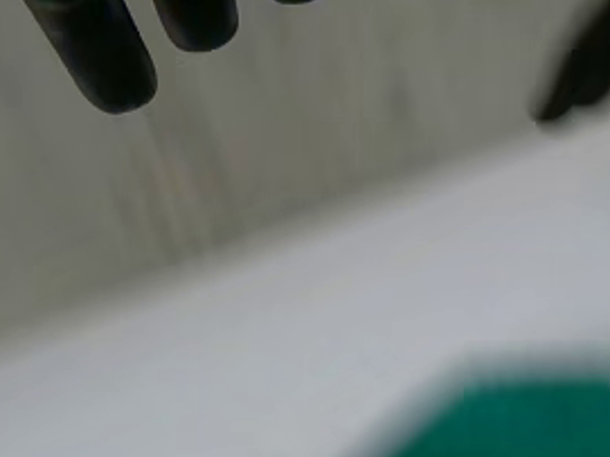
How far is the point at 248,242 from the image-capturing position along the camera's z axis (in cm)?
73.6

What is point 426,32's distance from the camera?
76.3 centimetres

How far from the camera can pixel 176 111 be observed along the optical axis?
703 millimetres

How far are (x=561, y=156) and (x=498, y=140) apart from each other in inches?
4.29

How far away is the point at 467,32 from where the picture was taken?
77.6cm

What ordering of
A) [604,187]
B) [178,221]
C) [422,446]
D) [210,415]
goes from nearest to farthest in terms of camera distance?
[422,446]
[210,415]
[604,187]
[178,221]

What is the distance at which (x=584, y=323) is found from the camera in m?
0.390

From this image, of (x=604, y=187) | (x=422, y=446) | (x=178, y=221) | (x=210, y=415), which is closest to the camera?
(x=422, y=446)

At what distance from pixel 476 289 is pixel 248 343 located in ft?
0.431

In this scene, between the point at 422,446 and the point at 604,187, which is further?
the point at 604,187

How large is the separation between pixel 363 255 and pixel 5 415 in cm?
23.7

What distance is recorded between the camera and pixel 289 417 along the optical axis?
39.9 centimetres

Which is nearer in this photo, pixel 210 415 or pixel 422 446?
pixel 422 446

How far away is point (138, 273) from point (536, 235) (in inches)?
12.73

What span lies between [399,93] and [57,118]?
0.270m

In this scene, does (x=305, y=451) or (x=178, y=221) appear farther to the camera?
(x=178, y=221)

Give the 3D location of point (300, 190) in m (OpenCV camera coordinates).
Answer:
(-0.002, -0.031, 0.745)

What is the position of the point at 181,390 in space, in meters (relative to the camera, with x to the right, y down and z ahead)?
(-0.063, 0.085, 0.472)

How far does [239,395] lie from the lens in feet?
1.452

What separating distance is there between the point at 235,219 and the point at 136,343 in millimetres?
180

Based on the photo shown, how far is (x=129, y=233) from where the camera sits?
70.4cm

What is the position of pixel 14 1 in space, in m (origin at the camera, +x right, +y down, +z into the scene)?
(-0.192, -0.152, 0.658)

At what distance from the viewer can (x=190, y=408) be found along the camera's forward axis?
0.446 m
